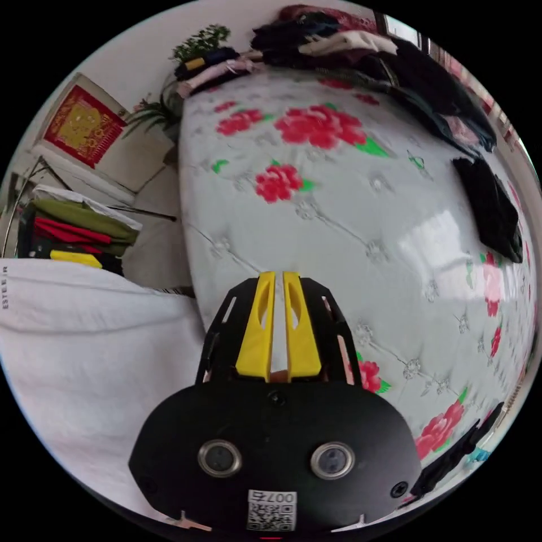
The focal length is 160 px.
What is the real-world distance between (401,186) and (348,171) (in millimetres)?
85

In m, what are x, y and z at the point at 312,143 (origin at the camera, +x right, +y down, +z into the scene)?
(0.065, -0.217, 0.201)

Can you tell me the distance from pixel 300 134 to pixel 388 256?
248mm

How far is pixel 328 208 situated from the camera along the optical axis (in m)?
0.176

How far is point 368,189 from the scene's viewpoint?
6.72 inches

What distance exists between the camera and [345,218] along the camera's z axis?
6.69 inches

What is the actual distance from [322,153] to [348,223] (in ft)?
0.423

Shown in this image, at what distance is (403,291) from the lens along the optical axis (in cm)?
14.4

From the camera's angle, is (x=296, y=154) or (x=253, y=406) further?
(x=296, y=154)

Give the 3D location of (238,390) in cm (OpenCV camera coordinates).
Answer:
(-1.2, 4.0, 4.6)

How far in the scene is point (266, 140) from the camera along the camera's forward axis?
220 millimetres

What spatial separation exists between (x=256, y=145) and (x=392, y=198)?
0.234 metres

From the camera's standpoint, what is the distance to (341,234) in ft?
0.551

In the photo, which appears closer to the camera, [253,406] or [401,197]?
[253,406]

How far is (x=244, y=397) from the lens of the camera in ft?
0.145

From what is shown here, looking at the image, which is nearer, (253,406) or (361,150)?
(253,406)

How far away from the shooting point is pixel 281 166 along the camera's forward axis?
0.201 meters

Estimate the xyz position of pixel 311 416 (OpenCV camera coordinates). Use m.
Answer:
(0.013, 0.045, 0.038)

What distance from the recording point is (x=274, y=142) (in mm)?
215

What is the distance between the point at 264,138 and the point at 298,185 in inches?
5.50

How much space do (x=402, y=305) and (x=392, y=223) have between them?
0.327ft
